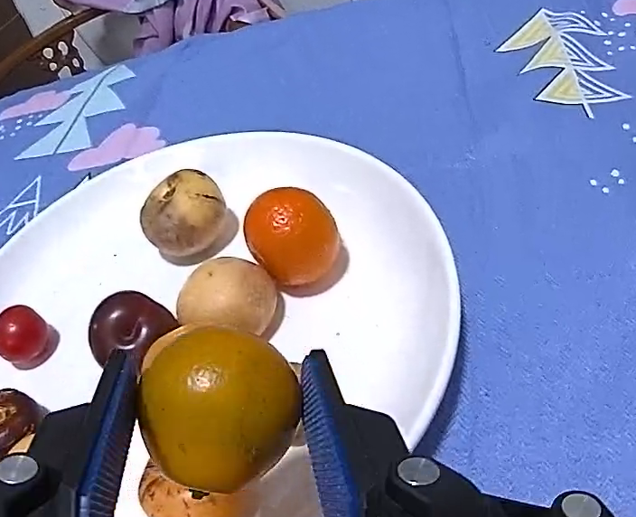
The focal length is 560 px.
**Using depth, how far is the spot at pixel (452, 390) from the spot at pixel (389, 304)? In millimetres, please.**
47 mm

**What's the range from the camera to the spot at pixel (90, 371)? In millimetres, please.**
253 mm

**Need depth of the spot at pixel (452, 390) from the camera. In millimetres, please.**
220 mm

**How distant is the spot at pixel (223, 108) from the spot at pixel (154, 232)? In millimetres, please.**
162 mm

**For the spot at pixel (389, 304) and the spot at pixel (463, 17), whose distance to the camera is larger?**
The spot at pixel (463, 17)

